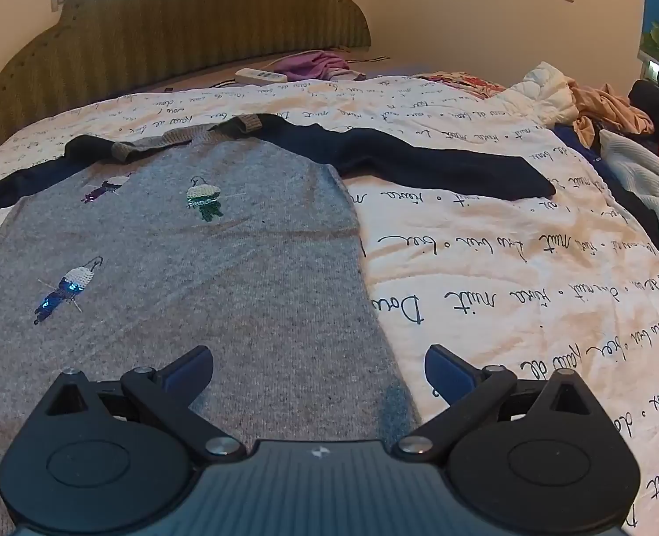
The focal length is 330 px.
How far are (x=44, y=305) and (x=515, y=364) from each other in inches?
14.14

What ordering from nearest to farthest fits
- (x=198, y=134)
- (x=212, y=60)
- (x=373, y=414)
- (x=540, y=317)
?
1. (x=373, y=414)
2. (x=540, y=317)
3. (x=198, y=134)
4. (x=212, y=60)

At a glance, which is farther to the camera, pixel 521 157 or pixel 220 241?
pixel 521 157

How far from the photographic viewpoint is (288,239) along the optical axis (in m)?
0.27

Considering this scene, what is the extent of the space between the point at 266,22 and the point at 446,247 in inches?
57.26

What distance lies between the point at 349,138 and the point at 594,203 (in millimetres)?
363

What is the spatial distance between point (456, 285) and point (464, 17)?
1.98m

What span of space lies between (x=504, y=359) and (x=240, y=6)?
1.49 meters

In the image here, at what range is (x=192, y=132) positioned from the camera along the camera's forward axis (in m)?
0.40

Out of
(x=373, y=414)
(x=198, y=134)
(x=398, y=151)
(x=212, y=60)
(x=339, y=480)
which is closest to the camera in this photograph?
(x=339, y=480)

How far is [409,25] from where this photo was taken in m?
1.60

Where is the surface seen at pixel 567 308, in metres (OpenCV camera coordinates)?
(0.202, 0.034, 0.224)

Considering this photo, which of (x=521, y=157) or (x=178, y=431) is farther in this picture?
(x=521, y=157)

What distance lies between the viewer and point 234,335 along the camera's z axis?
19.6cm

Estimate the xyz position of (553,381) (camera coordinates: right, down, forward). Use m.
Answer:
(0.064, 0.032, 0.074)

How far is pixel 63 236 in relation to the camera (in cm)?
25.1

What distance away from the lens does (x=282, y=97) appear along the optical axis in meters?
0.54

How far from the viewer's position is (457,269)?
0.833ft

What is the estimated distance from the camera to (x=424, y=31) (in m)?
1.57

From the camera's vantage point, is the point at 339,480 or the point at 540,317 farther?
the point at 540,317

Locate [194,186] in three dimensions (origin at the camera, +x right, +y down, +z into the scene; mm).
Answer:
(-141, -86, 318)

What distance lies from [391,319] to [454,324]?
0.04 meters

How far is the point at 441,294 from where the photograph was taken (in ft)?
0.76
